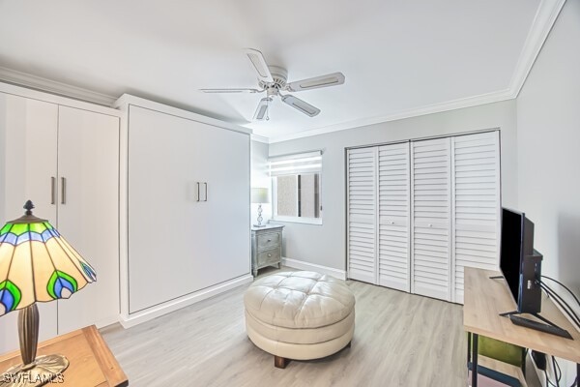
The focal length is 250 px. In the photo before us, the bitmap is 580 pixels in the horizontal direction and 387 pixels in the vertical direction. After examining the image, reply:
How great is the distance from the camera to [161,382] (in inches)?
70.5

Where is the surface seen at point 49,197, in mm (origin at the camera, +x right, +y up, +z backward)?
(-2102, -38, -2195)

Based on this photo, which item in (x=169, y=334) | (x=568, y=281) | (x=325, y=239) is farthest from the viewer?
(x=325, y=239)

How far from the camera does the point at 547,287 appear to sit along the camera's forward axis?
57.6 inches

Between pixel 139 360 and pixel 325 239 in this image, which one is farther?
pixel 325 239

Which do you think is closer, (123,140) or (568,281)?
(568,281)

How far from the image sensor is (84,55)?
1944 mm

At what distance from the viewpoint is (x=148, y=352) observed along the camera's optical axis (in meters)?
2.13

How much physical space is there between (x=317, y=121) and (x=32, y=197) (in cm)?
324

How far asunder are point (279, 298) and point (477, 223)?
241 centimetres

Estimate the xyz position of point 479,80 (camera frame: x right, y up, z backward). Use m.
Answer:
(1.82, 1.08, -2.40)

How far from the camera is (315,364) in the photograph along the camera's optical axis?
6.49 ft

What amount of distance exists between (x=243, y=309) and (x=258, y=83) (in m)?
2.44

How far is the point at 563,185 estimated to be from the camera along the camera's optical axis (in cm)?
141

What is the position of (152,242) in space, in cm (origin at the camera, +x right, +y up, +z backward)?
(-148, -52, -270)

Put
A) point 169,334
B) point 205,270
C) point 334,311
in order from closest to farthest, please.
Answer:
point 334,311 < point 169,334 < point 205,270

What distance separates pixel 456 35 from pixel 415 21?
0.38 meters

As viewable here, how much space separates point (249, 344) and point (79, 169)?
2261 mm

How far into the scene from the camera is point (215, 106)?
3.12 meters

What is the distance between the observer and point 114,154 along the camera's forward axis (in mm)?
2576

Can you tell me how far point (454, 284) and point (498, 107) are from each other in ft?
6.73

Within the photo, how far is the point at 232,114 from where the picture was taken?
3416 mm
